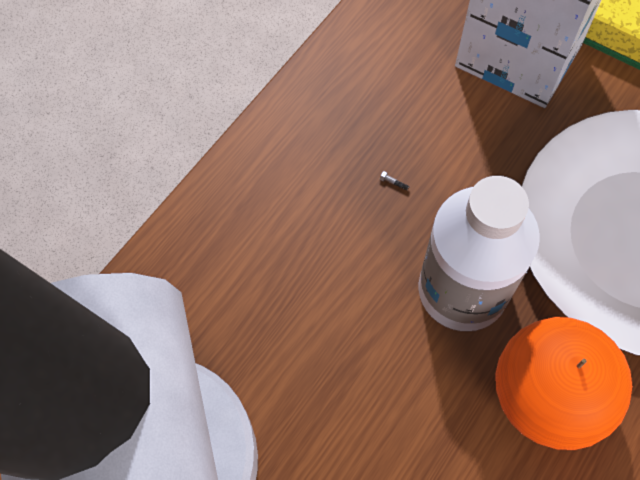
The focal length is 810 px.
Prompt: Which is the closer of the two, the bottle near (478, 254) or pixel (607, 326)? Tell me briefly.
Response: The closer one is the bottle near (478, 254).

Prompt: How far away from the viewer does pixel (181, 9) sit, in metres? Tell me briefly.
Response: Depth: 1.482 m.

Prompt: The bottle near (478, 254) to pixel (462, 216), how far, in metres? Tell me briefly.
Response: I'd say 0.022 m.

